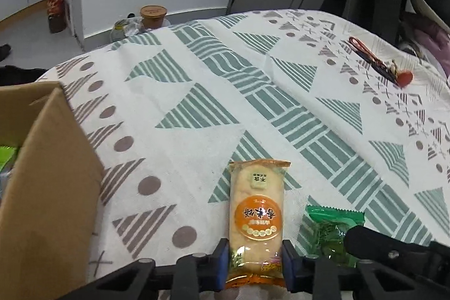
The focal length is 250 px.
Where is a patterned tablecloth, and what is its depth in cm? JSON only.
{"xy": [199, 105], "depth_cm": 22.4}
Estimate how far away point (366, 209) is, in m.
0.21
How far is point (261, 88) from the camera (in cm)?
25.9
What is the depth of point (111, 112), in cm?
18.9
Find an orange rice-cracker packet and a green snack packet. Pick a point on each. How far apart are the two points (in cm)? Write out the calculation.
Orange rice-cracker packet: at (255, 217), depth ≈ 14.8 cm
Green snack packet: at (331, 234), depth ≈ 16.3 cm
Gap across the image ≈ 5.4 cm
Depth gap = 16.3 - 14.8 = 1.5 cm
Total distance = √(gap across the image² + depth gap²) = √(5.4² + 1.5²) = 5.6 cm
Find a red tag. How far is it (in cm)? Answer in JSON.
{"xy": [404, 78], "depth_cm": 37.9}
